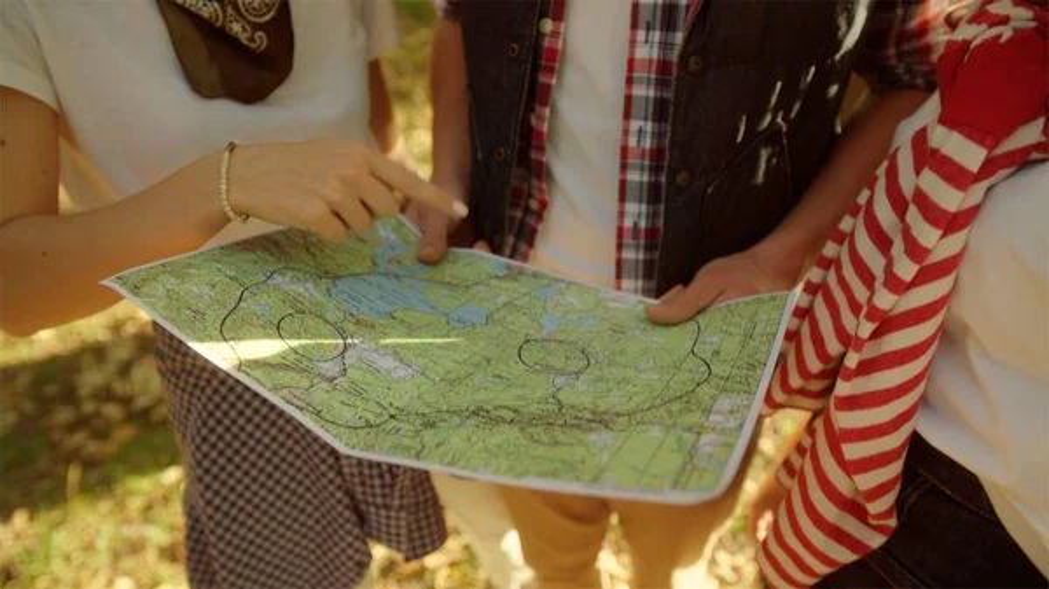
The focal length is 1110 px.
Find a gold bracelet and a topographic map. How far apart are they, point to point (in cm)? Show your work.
Gold bracelet: pixel (226, 186), depth ~ 83.2 cm
Topographic map: pixel (474, 362), depth ~ 81.2 cm
Offset across the image ~ 22.9 cm
Depth offset = 83.2 - 81.2 = 2.0 cm
Straight-line distance = sqrt(offset across the image**2 + depth offset**2) = sqrt(22.9**2 + 2.0**2) = 23.0 cm
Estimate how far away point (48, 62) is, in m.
0.839
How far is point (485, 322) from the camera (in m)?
0.865
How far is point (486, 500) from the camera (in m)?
1.197
